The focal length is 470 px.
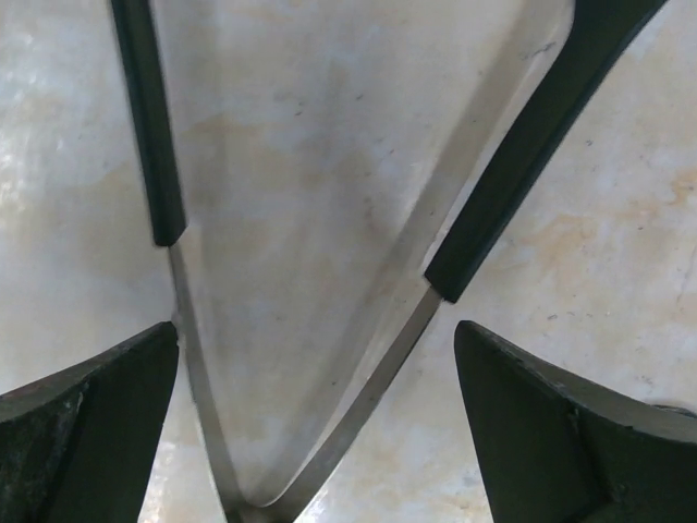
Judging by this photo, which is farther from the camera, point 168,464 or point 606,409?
point 168,464

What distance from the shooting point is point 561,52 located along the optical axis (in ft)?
0.47

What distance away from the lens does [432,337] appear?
166mm

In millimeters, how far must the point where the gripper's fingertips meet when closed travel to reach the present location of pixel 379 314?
24

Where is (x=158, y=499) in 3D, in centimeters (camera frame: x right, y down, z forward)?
(-6.9, 8.7, 16.7)

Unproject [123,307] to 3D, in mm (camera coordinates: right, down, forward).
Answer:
(-70, 14, 144)

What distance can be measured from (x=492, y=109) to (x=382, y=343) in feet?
0.27

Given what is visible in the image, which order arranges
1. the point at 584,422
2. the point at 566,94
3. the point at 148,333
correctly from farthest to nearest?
the point at 566,94 > the point at 148,333 > the point at 584,422

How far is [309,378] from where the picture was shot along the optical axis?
163mm

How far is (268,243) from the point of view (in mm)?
146

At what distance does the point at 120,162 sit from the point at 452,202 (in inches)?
3.96

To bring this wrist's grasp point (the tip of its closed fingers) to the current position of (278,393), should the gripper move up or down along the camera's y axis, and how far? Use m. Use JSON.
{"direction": "down", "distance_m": 0.024}

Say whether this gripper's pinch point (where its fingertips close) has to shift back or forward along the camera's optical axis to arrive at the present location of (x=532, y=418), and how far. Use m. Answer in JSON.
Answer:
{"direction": "back", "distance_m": 0.052}

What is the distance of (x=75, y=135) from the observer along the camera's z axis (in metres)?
0.13

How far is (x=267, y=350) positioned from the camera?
0.514 ft

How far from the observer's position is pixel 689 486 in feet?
0.18

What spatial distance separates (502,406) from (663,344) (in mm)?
112

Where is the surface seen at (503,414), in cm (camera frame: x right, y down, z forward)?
(3.6, 3.6, 11.1)

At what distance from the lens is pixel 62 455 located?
0.263 ft

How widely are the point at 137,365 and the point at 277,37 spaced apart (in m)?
0.09

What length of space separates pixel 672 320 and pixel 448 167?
0.11 meters

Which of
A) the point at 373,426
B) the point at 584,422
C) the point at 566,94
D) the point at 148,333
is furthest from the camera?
the point at 373,426

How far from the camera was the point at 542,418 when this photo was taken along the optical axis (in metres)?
0.09

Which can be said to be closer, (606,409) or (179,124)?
(606,409)

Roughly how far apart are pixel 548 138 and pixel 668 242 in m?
0.06

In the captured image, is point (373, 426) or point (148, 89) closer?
point (148, 89)

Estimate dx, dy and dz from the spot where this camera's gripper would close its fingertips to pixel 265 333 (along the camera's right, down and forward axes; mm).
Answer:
(-17, 2, 6)
